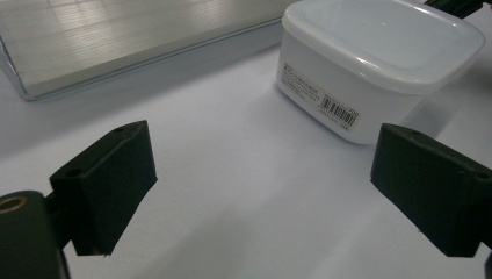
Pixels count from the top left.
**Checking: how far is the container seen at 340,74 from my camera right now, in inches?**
Roughly 6.3 inches.

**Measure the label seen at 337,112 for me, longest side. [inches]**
2.6 inches end to end.

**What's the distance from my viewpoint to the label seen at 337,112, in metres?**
0.177 metres from the camera.

